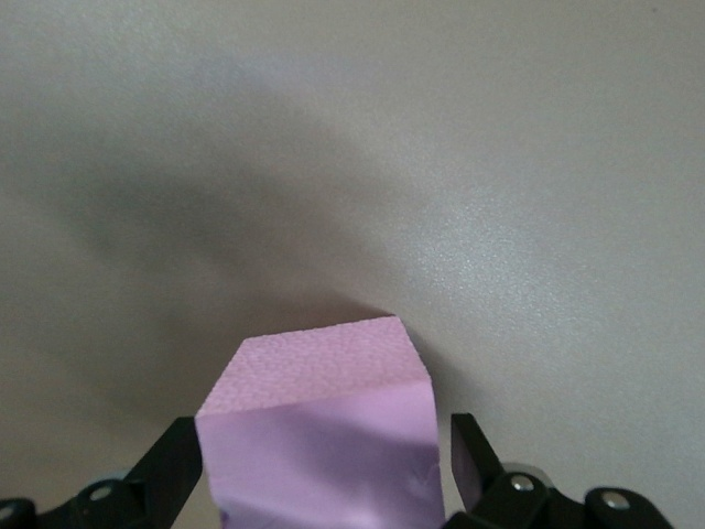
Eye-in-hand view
Between the point at (398, 344) and the pink block seen at (320, 442), the distance is 0.039 meters.
The picture puts the pink block seen at (320, 442) at a depth of 0.102 meters.
For the point at (433, 445) versus the point at (338, 92), the deeper object is the point at (338, 92).
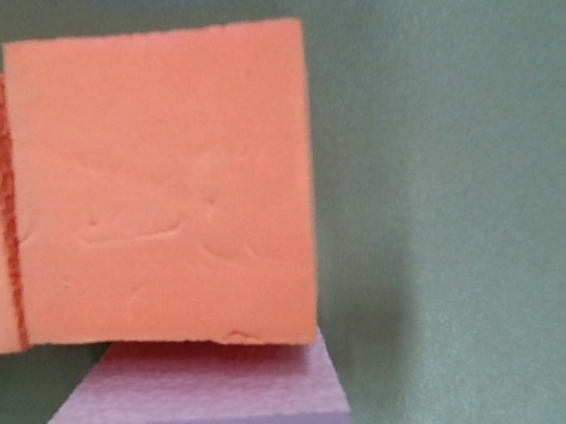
Between the point at (423, 19) and the point at (87, 168), the distance is 0.103 meters.
The picture puts the point at (423, 19) at a depth of 0.157 meters.
For the point at (488, 269) versus the point at (196, 269), the deeper object is the point at (488, 269).
